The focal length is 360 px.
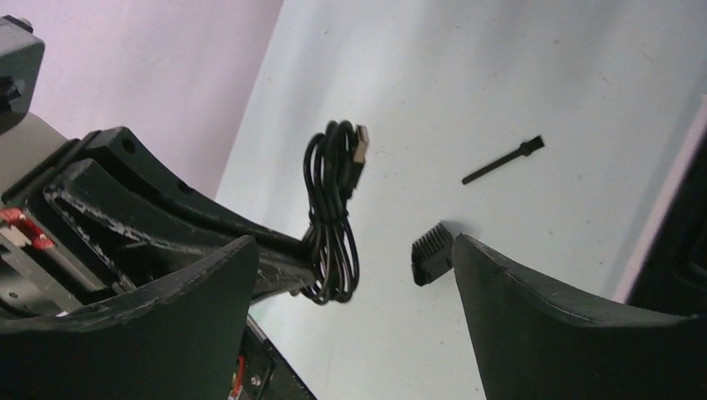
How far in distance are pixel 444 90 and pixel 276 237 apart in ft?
0.911

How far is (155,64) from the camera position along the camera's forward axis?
0.626m

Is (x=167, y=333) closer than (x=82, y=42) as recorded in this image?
Yes

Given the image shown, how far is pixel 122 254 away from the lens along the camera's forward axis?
15.9 cm

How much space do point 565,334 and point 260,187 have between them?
1.891 feet

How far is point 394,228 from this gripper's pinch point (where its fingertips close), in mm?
258

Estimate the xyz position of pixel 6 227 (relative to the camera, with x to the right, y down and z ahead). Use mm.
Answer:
(-130, 10, 132)

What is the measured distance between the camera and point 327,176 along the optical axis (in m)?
0.168

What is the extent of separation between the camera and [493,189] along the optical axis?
0.334 meters

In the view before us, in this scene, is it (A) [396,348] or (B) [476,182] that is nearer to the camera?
(B) [476,182]

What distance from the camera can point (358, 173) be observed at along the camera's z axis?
0.570 ft

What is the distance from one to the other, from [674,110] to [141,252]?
35.0 cm

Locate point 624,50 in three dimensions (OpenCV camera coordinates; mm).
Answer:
(212, -120, 280)

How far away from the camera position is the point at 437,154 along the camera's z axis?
382 mm

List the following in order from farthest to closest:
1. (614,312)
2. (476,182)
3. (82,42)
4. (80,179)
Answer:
1. (82,42)
2. (476,182)
3. (80,179)
4. (614,312)

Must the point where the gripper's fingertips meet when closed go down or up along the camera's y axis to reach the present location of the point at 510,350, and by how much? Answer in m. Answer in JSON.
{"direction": "down", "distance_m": 0.023}

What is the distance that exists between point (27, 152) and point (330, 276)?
0.146 meters

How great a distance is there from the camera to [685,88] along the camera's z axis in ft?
0.824

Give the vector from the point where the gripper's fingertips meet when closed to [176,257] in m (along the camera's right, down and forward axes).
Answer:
(-0.085, 0.009, 0.019)

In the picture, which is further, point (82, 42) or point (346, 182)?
point (82, 42)

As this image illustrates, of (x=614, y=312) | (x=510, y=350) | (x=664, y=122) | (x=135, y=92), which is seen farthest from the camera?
(x=135, y=92)

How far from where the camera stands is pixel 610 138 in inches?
10.88

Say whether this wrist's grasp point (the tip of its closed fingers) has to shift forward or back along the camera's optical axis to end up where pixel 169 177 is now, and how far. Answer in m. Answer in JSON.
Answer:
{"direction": "forward", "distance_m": 0.032}

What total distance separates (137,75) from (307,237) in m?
0.596

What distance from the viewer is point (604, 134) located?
0.917 feet

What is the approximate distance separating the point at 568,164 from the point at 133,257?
31.1 cm

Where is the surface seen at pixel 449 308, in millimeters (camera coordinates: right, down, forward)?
(89, 103, 343)
